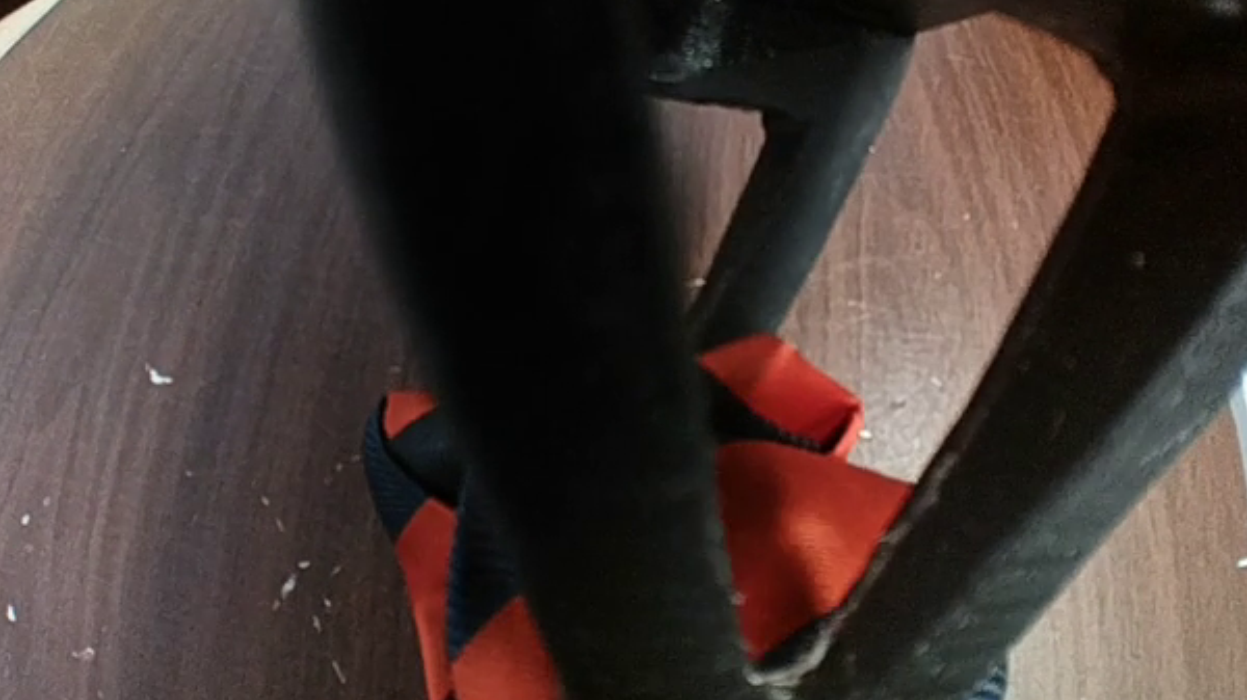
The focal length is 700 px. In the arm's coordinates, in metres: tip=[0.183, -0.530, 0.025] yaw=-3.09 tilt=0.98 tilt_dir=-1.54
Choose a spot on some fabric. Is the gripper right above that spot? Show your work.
Fabric: at (807, 518)
Going straight down, the gripper lands at: (673, 637)
Error right in the picture ≈ 0.013 m
Error up in the picture ≈ 0.011 m
Picture right, in the arm's axes = (cos(yaw), sin(yaw)) = (cos(-3.09), sin(-3.09)) = (-0.999, -0.052)
Picture up, in the arm's axes = (-sin(yaw), cos(yaw)) = (0.052, -0.999)
Move = error right · picture right + error up · picture up = 0.013 · (-0.999, -0.052) + 0.011 · (0.052, -0.999) = (-0.012, -0.012) m
Target = tip + move = (0.183, -0.530) + (-0.012, -0.012) = (0.171, -0.542) m
Distance to move = √((-0.012)² + (-0.012)²) = 0.017 m
Lined up (within 0.02 m)? 0.017 < 0.02, so yes
